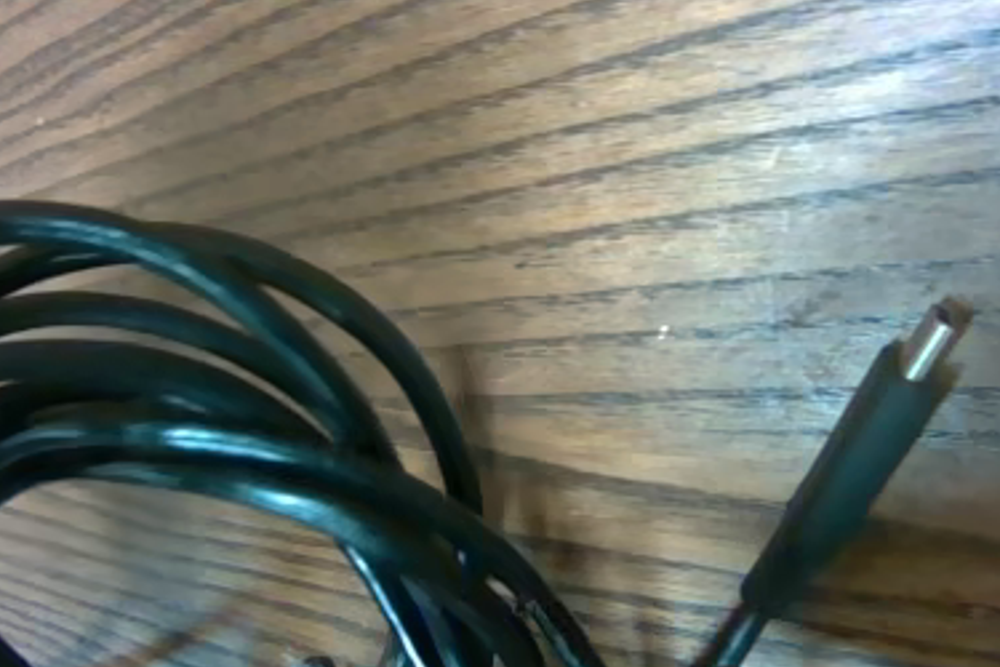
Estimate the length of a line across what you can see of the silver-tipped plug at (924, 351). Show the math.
Actual span ≈ 1.0 cm
Opposite edges: (905, 378), (960, 302)
Span in the image = √((960 − 905)² + (378 − 302)²) = 94 px
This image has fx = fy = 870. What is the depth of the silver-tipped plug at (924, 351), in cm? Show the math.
Distance = focal length × actual span / span in the image = 870 × 1.0 / 94 = 9.3 cm
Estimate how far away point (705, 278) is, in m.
0.110
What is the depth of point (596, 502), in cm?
12.1
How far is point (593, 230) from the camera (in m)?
0.116
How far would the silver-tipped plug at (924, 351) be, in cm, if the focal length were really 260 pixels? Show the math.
Distance = focal length × actual span / span in the image = 260 × 1.0 / 94 = 2.8 cm
